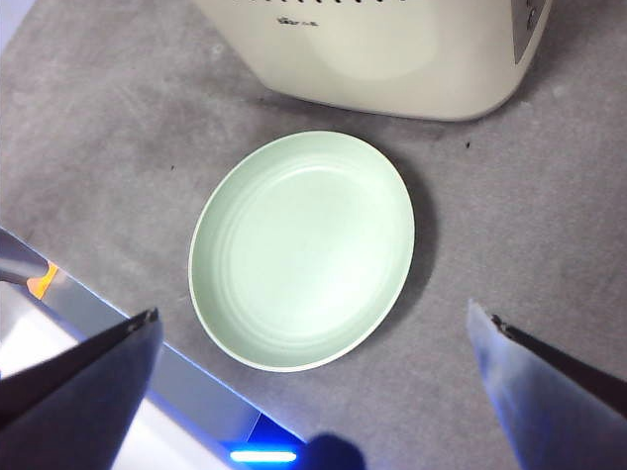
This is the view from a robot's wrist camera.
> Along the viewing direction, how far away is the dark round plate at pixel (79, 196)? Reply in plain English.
I can't tell, because I don't see any dark round plate.
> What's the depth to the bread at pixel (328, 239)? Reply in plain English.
I can't see the bread here.
